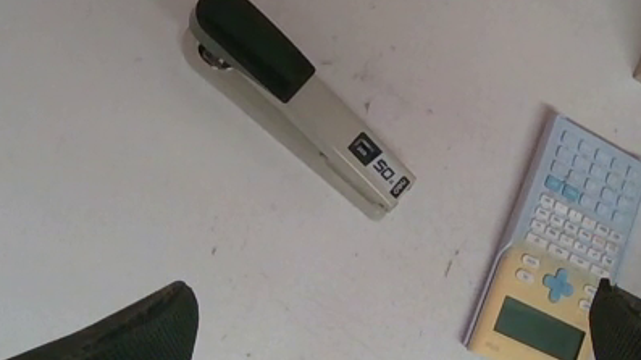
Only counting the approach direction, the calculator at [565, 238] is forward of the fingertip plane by 16.3 centimeters.
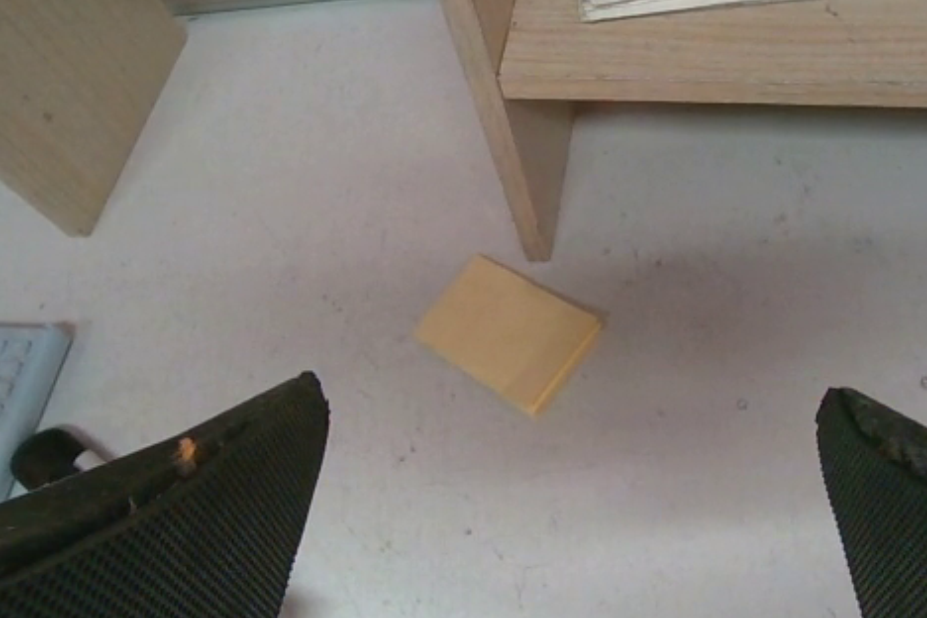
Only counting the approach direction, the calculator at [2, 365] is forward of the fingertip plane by 12.9 centimeters.
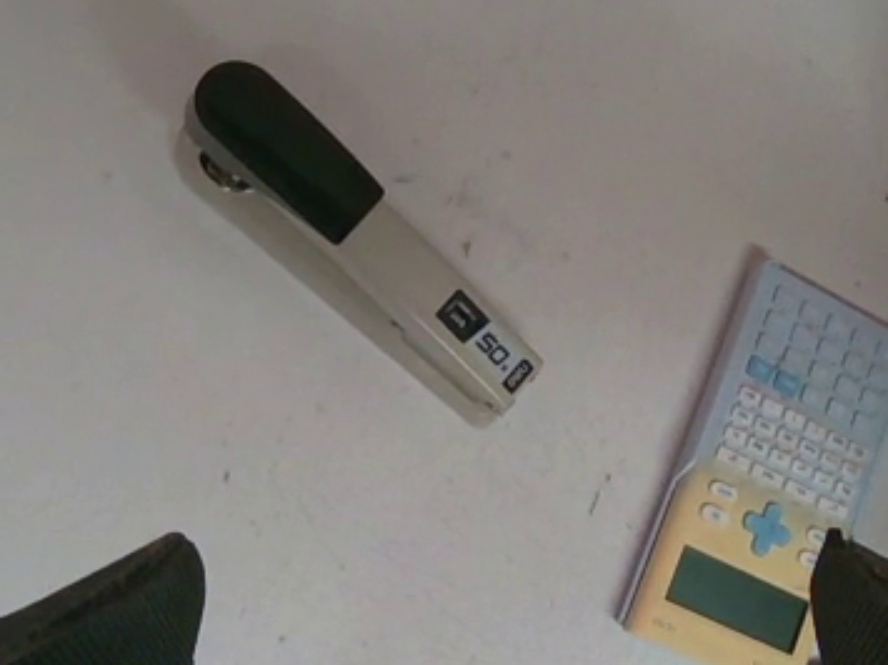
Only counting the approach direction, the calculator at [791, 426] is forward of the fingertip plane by 17.4 centimeters.
